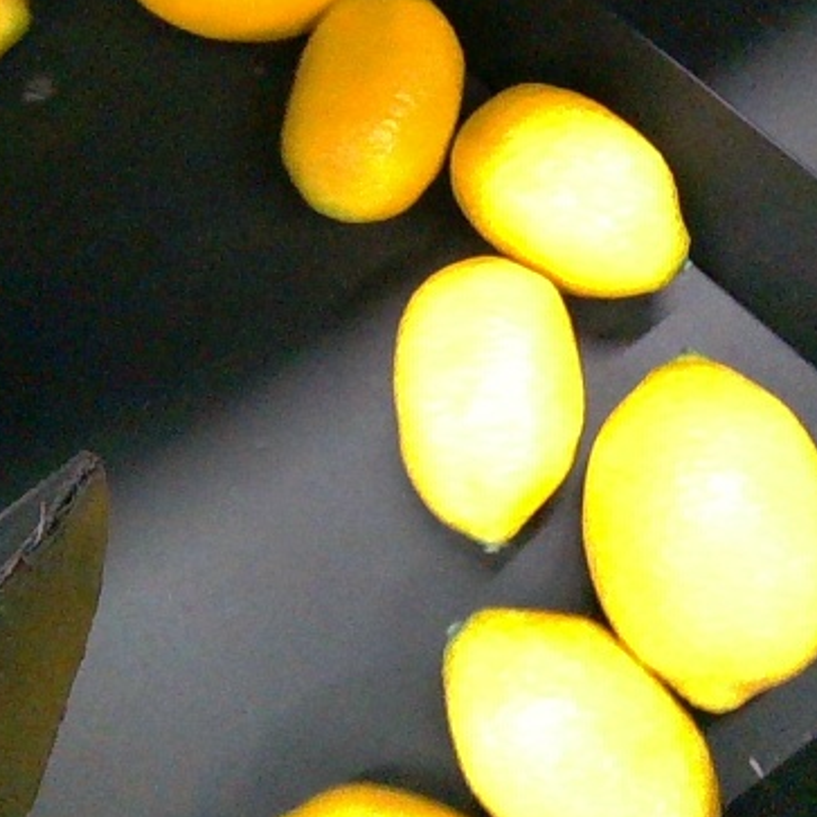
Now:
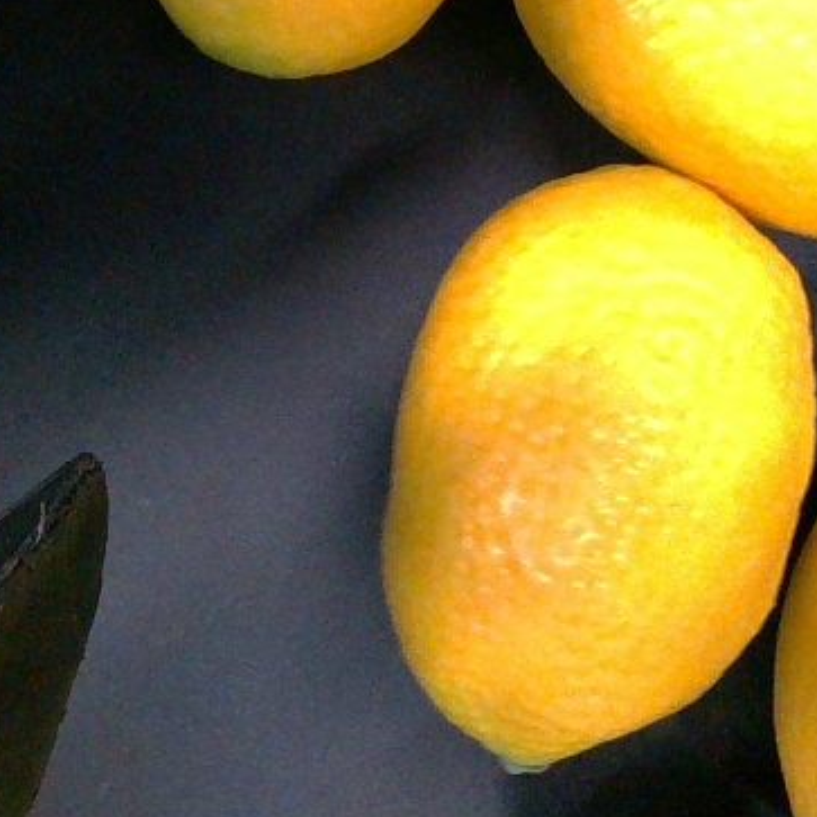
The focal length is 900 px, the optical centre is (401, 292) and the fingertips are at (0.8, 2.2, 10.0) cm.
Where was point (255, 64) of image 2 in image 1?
[338, 215]
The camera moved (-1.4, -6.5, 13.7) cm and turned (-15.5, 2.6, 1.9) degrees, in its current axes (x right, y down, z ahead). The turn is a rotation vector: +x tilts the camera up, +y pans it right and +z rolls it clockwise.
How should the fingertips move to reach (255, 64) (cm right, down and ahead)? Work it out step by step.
In image 1: (338, 215)
Lens distortion: small
With the camera's turn undone = (338, 215) rotated by (15.5, -2.6, -1.9) degrees = (284, -40)
Disparity in y = -40 - 64 = -104 px
Pixels from centre = -40 - 292 = -332 px
Depth = (focal length · move down - pixels from centre · move ahead) / disparity = (900 · (-6.5) - (-332) · 13.7) / (-104) = (-5850 - (-4548.4)) / (-104) = -1301.6 / (-104) = 12.5 cm
Right of the camera = (x - centre x) · depth / focal length = (255 - 401) · 12.5 / 900 = -2.0 cm
Down from the camera = (y - centre y) · depth / focal length = (64 - 292) · 12.5 / 900 = -3.2 cm
From the fingertips = (right, down, depth) - fingertips = (-2.0, -3.2, 12.5) - (0.8, 2.2, 10.0) = (-2.8, -5.4, 2.5) cm
Between the fingers? no
